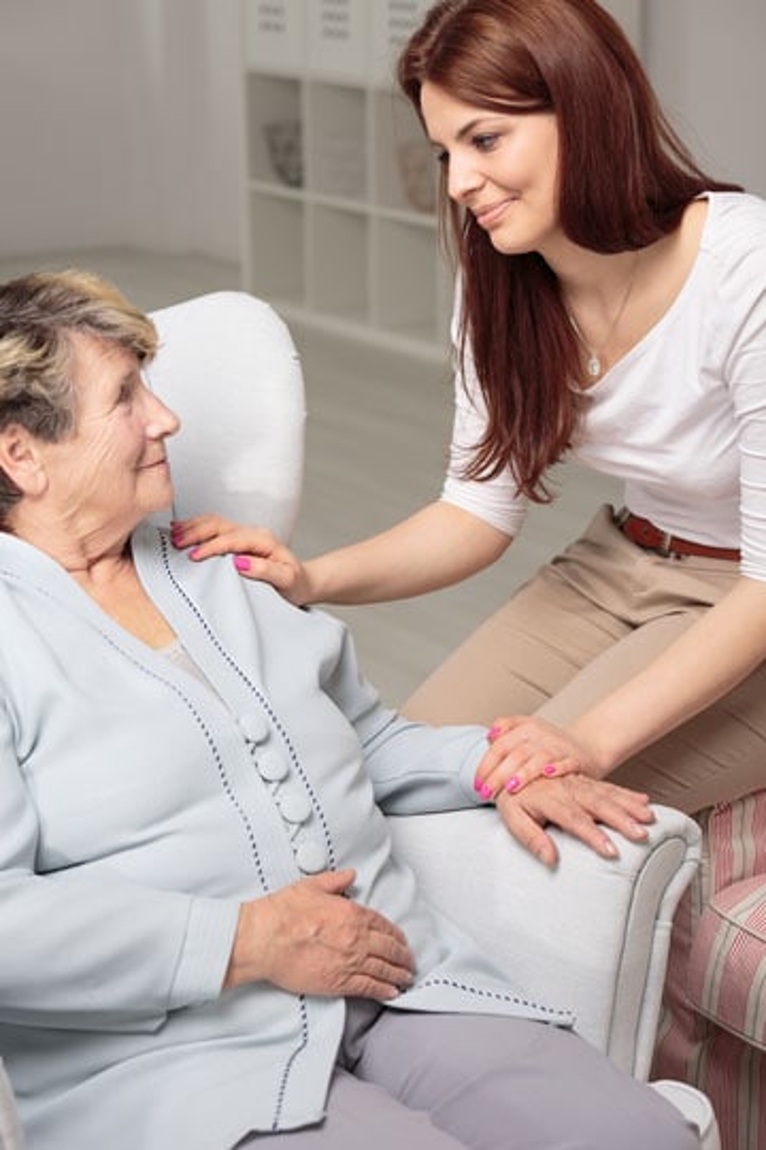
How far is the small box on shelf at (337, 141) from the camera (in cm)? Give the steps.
Edges: (337, 85), (337, 196)
True size ~ 35.6 cm
Size in the image = 196 - 85 = 111 px
Focal length ~ 2000 px
Depth = focal length * true size / size in the image = 2000 * 35.6 / 111 = 641.4 cm
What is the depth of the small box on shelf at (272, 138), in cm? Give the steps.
Edges: (273, 76), (277, 184)
True size ~ 35.9 cm
Size in the image = sqrt((277 - 273)**2 + (184 - 76)**2) = 108 px
Depth = focal length * true size / size in the image = 2000 * 35.9 / 108 = 664.8 cm
